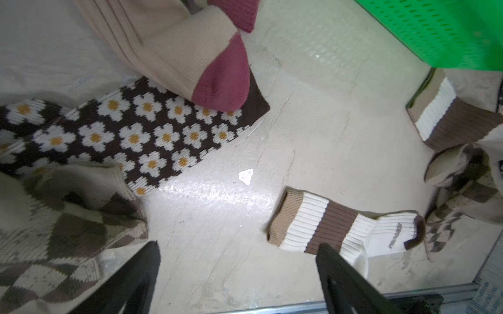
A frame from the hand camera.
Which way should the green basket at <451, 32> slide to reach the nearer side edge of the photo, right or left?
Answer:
Right.
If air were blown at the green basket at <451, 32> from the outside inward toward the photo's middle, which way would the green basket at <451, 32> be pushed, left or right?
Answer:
Left.
